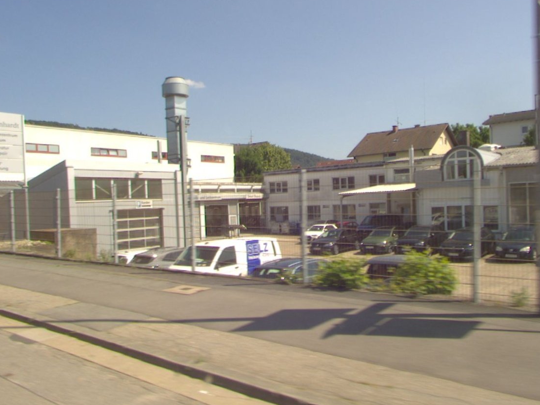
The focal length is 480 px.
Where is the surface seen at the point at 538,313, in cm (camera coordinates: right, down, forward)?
(705, 280, 1237)

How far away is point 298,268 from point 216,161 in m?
58.6

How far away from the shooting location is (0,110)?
16.9 m

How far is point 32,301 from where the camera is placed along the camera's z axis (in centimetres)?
739

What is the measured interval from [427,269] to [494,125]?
205 ft

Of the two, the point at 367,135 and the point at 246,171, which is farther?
the point at 367,135

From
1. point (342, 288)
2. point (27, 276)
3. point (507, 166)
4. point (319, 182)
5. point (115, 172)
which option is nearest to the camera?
point (342, 288)

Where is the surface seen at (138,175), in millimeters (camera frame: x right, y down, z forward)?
(-6608, -1289, 24220)

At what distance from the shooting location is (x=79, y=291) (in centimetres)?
777

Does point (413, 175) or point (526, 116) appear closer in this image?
point (413, 175)

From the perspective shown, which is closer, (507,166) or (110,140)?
(507,166)

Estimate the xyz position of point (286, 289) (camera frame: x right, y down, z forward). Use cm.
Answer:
(24, 123, 698)

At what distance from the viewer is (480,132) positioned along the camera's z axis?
249ft

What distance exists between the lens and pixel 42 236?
58.9 feet

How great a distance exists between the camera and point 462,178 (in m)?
28.7

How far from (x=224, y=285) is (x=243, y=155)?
61.1 metres

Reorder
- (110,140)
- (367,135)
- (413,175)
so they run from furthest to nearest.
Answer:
(367,135)
(110,140)
(413,175)

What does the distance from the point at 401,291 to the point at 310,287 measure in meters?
1.47

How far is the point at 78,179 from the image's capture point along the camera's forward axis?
23.5 meters

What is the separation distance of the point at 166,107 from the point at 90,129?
27211mm

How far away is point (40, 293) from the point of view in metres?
7.91

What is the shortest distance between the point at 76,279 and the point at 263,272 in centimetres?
352

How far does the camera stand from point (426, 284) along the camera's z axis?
22.5ft
